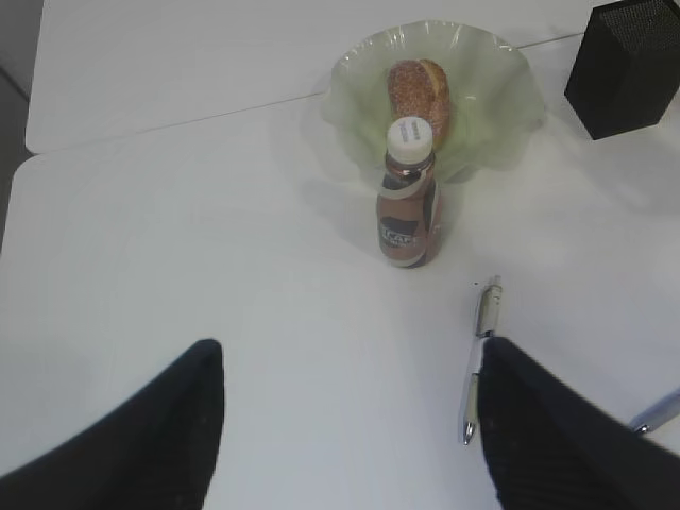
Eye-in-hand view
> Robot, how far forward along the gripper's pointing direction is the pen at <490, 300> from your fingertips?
0.308 m.
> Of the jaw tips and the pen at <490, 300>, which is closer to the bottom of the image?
The jaw tips.
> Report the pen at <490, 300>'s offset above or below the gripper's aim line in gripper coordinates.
Down by 0.143 m.
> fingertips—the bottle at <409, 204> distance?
0.295 m.
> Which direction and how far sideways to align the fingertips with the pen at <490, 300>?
Right by 0.127 m.
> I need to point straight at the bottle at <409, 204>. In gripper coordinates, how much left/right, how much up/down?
Right by 0.049 m, then down by 0.048 m.
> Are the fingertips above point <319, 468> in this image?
Yes.
